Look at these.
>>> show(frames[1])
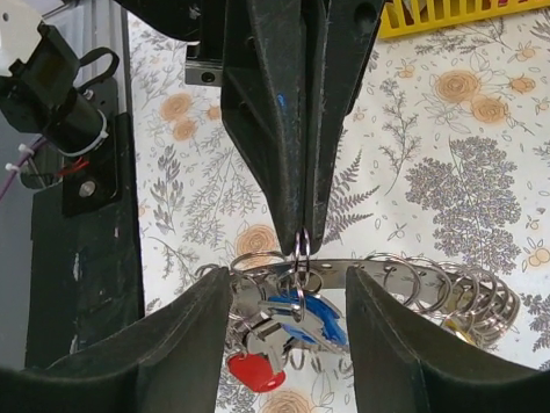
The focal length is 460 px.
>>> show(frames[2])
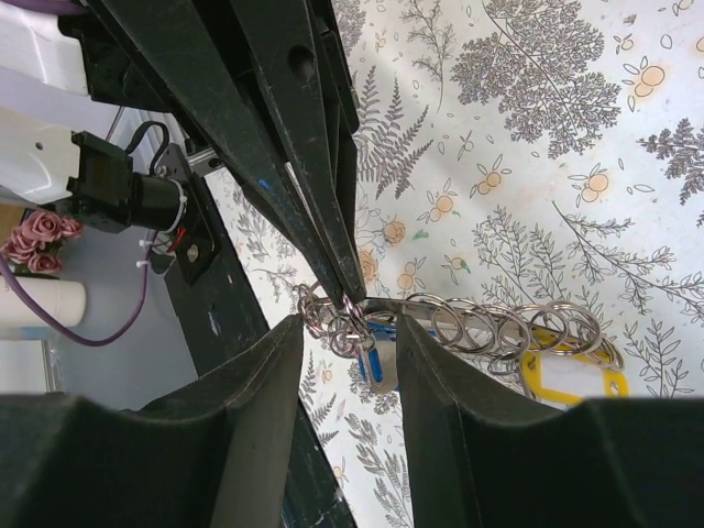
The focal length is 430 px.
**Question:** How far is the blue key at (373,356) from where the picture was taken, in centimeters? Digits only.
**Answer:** 17.3

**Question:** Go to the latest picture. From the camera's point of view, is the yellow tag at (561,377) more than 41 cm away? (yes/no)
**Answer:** No.

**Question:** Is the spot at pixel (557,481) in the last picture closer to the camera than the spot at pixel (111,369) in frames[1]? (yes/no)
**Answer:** Yes.

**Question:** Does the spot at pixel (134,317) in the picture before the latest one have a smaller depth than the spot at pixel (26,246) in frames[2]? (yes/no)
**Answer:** Yes.

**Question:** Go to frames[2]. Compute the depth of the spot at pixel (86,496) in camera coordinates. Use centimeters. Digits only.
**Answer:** 3.6

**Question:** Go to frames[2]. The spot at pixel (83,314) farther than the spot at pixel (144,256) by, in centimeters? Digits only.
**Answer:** 12.5

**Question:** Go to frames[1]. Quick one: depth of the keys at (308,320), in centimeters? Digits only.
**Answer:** 18.7

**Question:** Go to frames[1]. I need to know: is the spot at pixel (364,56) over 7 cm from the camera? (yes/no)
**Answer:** Yes.

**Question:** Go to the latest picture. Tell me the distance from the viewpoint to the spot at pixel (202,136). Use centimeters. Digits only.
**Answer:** 18.2

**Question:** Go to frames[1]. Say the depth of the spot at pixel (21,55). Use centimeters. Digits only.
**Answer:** 40.8

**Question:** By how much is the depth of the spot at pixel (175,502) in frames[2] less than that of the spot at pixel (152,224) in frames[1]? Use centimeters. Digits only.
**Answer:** 40.3

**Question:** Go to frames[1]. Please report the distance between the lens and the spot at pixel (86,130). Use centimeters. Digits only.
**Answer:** 50.9

